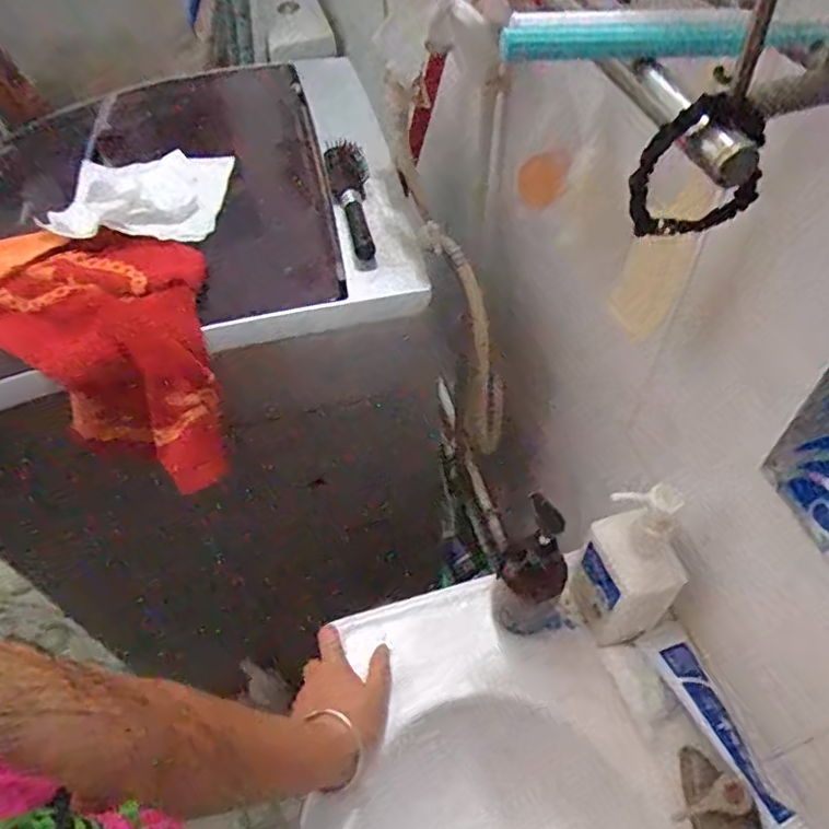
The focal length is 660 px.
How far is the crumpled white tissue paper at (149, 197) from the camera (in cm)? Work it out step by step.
Endpoints: (47, 214), (216, 220)
Actual size ≈ 19.8 cm
Size in pixels = √((216 − 47)² + (220 − 214)²) = 169 px
Depth = focal length × actual size / size in pixels = 660 × 19.8 / 169 = 77.3 cm
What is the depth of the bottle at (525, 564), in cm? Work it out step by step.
Endpoints: (548, 499), (515, 634)
Actual size ≈ 13.1 cm
Size in pixels = √((548 − 515)² + (634 − 499)²) = 139 px
Depth = focal length × actual size / size in pixels = 660 × 13.1 / 139 = 62.2 cm
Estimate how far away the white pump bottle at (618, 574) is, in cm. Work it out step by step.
Endpoints: (678, 493), (590, 633)
Actual size ≈ 15.2 cm
Size in pixels = √((678 − 590)² + (633 − 493)²) = 165 px
Depth = focal length × actual size / size in pixels = 660 × 15.2 / 165 = 60.8 cm
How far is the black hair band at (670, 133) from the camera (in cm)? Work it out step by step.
Endpoints: (701, 95), (701, 232)
Actual size ≈ 5.8 cm
Size in pixels = 232 − 95 = 137 px
Depth = focal length × actual size / size in pixels = 660 × 5.8 / 137 = 27.9 cm
